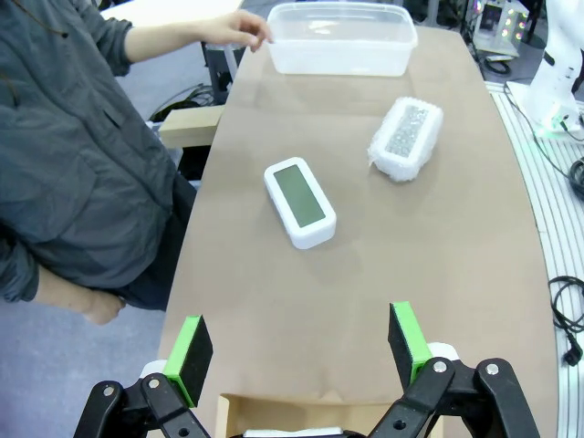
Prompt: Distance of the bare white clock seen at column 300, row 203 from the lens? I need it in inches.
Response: 18.8 in from the camera.

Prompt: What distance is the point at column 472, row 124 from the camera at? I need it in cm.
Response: It's 58.9 cm away.

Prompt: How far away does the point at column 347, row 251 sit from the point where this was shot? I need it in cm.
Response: That's 48.5 cm.

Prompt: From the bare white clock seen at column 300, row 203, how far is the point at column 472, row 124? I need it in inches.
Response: About 16.1 in, straight-line.

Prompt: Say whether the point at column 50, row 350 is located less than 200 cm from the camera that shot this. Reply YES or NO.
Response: YES.

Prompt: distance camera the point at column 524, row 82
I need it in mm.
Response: The point at column 524, row 82 sits about 1977 mm away.

